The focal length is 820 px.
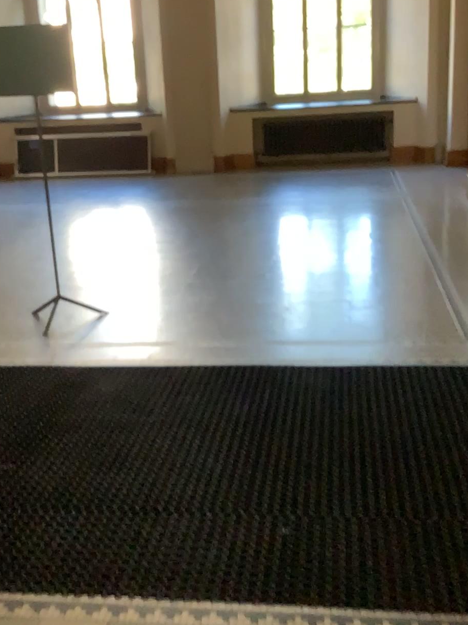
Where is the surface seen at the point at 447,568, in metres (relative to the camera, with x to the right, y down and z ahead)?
(0.64, 0.77, 2.51)

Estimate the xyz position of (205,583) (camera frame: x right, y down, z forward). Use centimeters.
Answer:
(-9, 82, 249)

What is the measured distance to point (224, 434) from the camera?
3.49m

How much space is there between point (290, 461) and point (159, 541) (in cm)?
71

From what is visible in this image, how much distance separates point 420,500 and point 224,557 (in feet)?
2.45

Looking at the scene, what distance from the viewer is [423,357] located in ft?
14.1

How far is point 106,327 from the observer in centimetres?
496

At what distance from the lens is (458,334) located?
15.0ft

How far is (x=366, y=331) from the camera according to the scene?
15.4 feet

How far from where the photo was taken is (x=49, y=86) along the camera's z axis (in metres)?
4.89

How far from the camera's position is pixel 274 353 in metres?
4.41

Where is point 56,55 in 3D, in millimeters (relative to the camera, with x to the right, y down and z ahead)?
(-1058, -1532, 4848)

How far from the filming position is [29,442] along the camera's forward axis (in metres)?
3.50

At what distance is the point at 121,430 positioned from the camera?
3.58 meters
